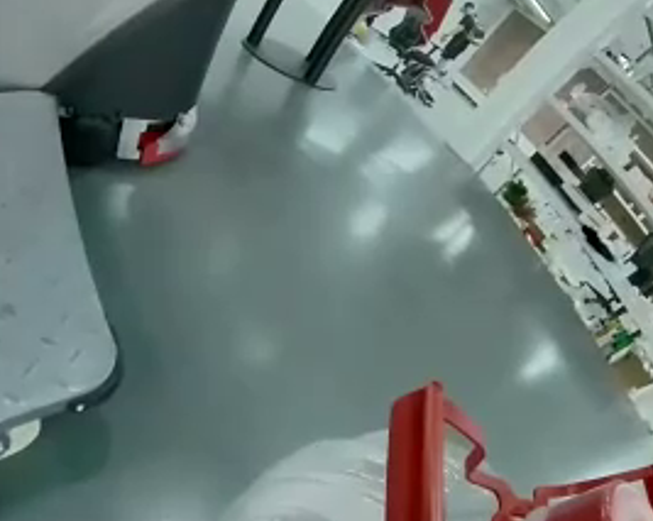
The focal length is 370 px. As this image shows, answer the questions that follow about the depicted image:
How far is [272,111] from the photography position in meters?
1.552

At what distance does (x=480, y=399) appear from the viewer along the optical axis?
91.9 centimetres

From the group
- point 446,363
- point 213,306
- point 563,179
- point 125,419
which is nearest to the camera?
point 125,419

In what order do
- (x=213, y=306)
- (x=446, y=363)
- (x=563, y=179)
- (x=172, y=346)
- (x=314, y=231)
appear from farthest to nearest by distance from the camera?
1. (x=563, y=179)
2. (x=314, y=231)
3. (x=446, y=363)
4. (x=213, y=306)
5. (x=172, y=346)

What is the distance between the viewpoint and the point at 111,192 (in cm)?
84.2

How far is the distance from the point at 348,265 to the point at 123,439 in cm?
70.8

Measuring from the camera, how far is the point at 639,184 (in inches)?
70.28

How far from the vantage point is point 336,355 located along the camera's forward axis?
0.787 metres

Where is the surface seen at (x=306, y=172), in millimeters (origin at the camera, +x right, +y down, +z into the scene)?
(-67, -293, 1317)

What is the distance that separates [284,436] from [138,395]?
0.249 metres

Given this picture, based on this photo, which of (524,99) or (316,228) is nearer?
(316,228)

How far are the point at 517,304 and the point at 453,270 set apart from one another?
0.395 m

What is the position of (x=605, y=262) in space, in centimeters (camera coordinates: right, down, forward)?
(172.6, -10.5, 200.5)

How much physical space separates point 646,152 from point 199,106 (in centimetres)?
259.8

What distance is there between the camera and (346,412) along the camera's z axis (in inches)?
27.06

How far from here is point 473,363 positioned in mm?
1025

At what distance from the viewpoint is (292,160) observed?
132.9cm

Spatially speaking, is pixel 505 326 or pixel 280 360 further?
pixel 505 326

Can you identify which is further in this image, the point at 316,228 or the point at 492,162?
the point at 492,162

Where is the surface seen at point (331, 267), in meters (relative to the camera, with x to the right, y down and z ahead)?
(0.012, 0.018, 1.002)

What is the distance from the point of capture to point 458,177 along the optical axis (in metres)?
2.319

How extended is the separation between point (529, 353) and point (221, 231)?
45.51 inches

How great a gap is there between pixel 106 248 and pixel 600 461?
66.26 inches
